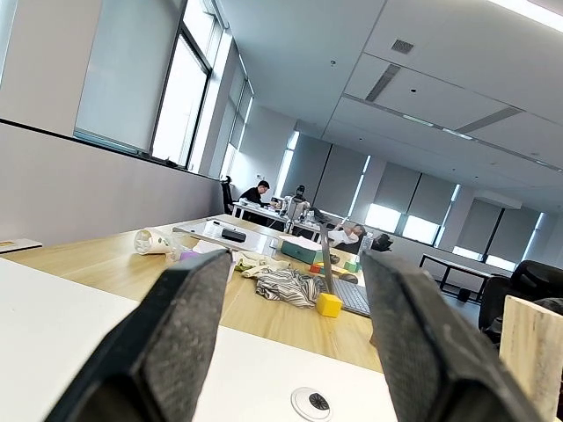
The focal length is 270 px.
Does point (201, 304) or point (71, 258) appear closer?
point (201, 304)

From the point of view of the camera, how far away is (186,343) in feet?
0.22

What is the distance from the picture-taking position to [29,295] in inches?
15.20

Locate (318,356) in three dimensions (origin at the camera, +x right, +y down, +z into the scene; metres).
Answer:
(0.051, 0.219, 0.466)

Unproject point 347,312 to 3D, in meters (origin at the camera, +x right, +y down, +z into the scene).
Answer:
(0.163, 0.233, 0.760)

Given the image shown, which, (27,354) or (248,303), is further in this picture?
(248,303)

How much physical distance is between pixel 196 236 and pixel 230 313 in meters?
0.57

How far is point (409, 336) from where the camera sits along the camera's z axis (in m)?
0.06

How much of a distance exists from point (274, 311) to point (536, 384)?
1.629 feet

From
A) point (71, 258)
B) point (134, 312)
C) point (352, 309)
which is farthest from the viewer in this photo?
point (352, 309)

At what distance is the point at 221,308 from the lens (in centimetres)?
9.1

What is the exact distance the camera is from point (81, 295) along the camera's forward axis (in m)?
0.43

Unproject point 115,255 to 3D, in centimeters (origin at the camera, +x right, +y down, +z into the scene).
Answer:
(-41.9, 5.9, 64.2)

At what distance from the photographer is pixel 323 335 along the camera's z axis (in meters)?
0.58

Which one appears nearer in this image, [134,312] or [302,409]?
[134,312]

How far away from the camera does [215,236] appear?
113.0cm

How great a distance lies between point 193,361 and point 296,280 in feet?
2.38

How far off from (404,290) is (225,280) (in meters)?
0.06

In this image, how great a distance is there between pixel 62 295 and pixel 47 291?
24 mm

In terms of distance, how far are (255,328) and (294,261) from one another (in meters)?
0.65

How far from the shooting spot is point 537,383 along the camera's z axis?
17.1 cm

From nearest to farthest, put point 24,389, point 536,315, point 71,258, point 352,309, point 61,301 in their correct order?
1. point 536,315
2. point 24,389
3. point 61,301
4. point 71,258
5. point 352,309

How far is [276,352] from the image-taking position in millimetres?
443
